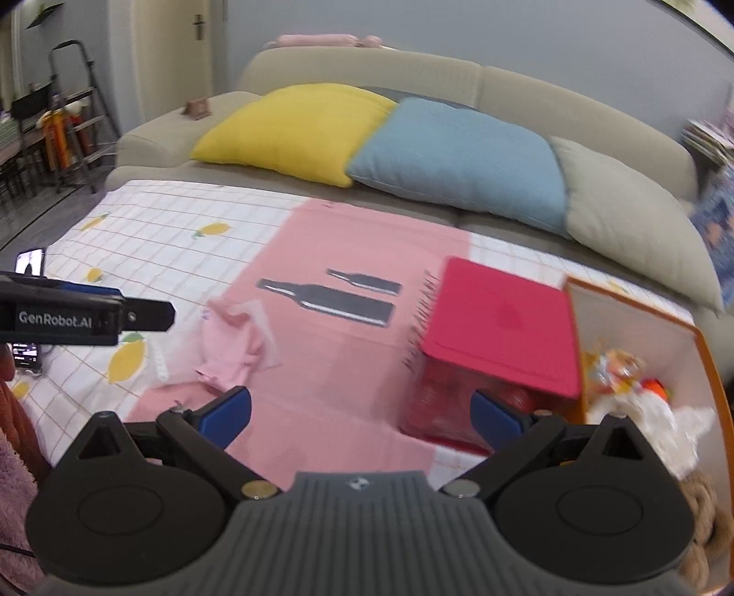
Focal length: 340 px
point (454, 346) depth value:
22.1 centimetres.
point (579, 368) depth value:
20.9 centimetres.
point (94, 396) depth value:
28.5 centimetres.
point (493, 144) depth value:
59.3 centimetres.
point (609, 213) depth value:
48.1 centimetres.
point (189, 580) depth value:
3.1 centimetres.
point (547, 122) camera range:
93.7 centimetres.
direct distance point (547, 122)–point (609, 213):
68.9 centimetres.
